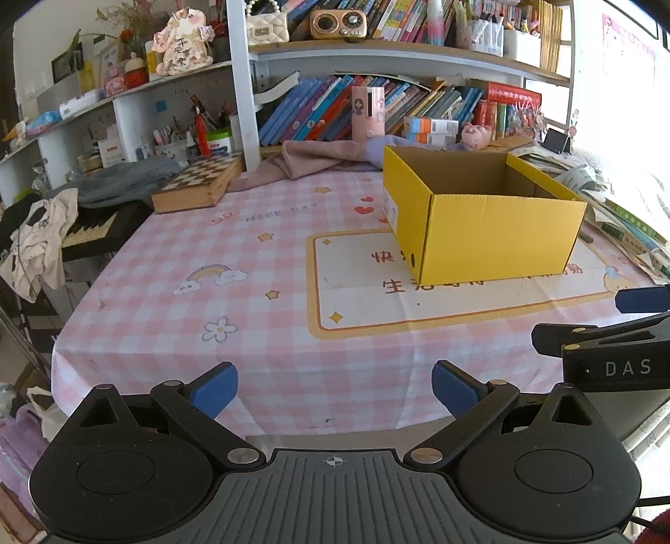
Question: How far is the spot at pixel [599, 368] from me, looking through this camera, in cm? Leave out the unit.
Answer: 8.8

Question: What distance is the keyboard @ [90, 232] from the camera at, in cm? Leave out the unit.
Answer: 53.1

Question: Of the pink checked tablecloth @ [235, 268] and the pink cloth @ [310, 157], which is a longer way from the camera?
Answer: pink cloth

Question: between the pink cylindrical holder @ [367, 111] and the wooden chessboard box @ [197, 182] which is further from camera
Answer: pink cylindrical holder

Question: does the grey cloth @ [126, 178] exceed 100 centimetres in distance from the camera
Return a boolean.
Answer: false

